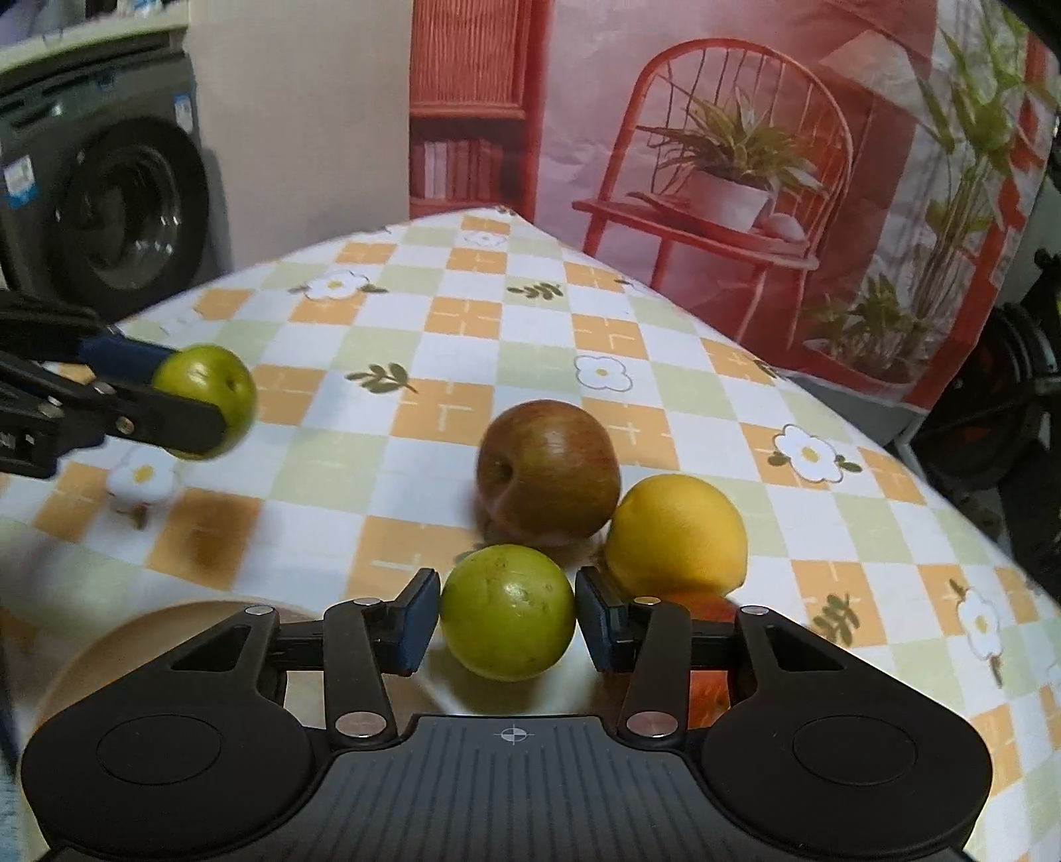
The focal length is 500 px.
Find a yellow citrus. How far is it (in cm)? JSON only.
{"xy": [674, 534], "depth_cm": 18.1}
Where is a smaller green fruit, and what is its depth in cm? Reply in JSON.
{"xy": [508, 617], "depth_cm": 13.2}
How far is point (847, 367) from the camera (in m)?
0.856
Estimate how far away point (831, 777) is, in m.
0.040
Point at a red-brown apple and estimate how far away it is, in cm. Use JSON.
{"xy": [548, 471], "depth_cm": 19.4}
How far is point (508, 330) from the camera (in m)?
0.356
